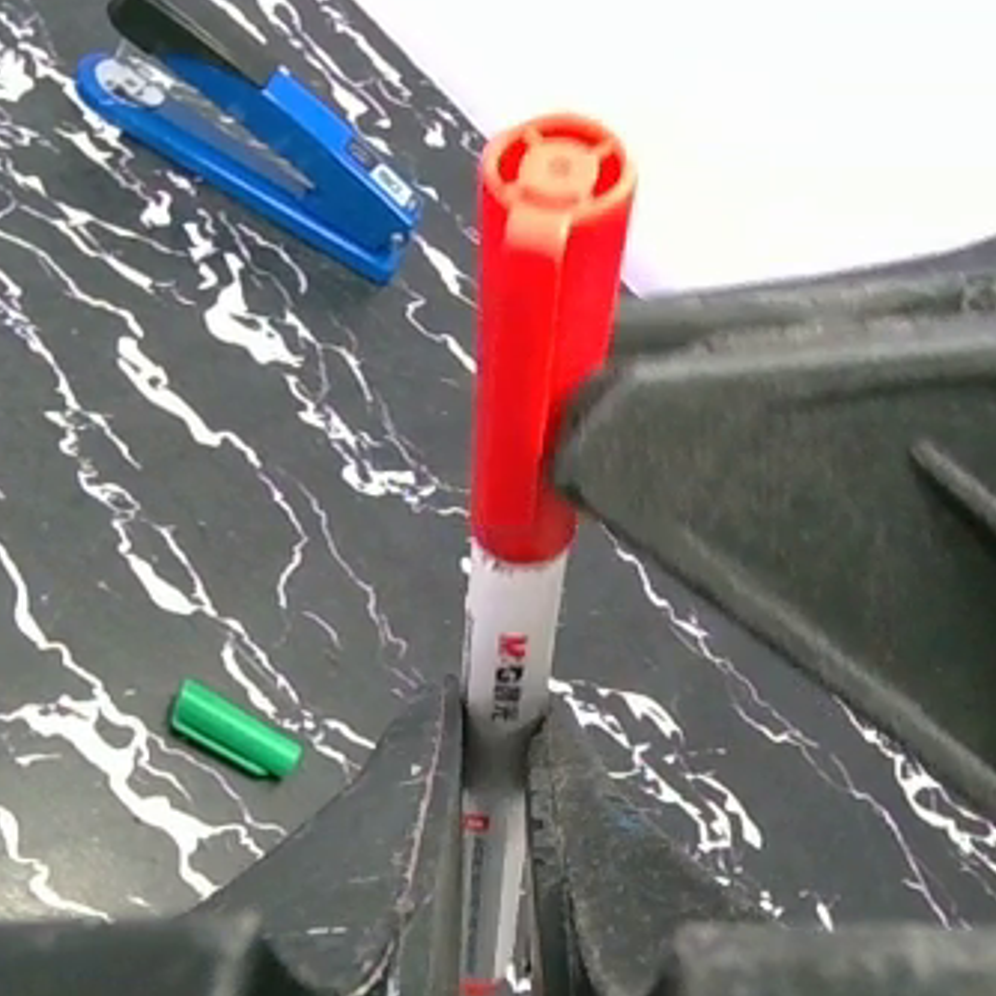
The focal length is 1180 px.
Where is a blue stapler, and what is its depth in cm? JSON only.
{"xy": [195, 87], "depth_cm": 49.3}
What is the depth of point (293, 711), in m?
0.377
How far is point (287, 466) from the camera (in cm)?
43.2
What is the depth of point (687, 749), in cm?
46.1
